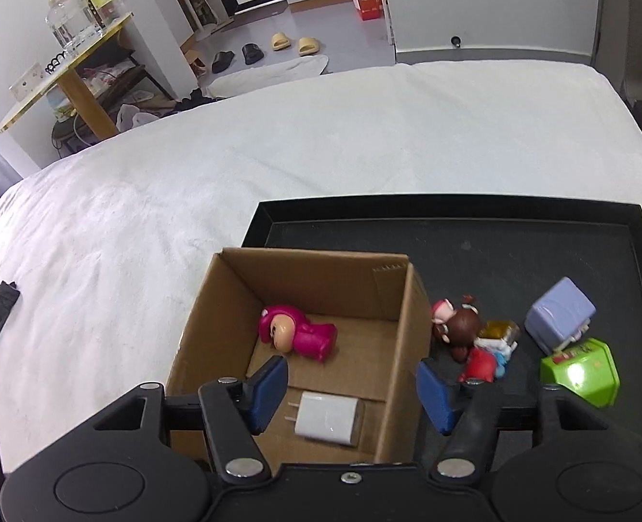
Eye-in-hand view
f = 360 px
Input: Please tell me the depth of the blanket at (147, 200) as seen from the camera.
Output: 518 millimetres
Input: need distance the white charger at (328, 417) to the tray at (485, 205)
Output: 227 millimetres
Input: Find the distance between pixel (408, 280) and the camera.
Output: 200 millimetres
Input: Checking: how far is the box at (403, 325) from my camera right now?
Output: 184 millimetres
